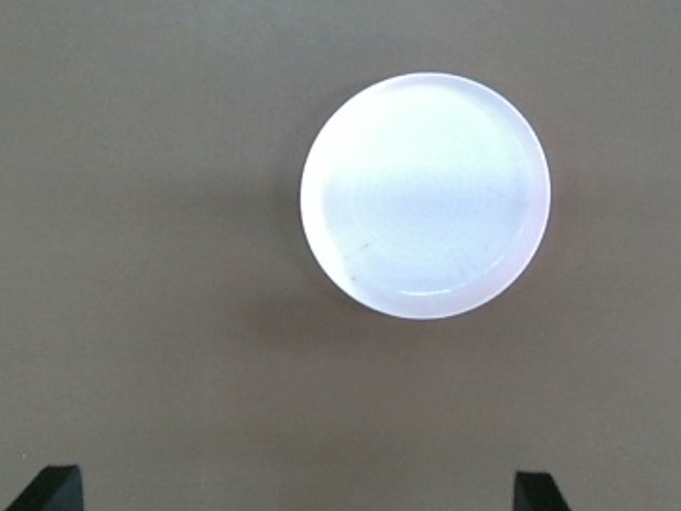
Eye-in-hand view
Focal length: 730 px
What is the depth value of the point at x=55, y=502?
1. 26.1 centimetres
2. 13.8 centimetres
2.
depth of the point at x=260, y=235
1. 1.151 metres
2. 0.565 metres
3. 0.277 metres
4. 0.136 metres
2.
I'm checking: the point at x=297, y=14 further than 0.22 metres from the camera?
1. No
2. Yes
2.
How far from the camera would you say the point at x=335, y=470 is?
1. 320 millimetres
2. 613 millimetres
2.
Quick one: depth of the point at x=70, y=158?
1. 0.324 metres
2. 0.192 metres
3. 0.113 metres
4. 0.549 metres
4.
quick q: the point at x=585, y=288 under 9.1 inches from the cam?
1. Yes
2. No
2.
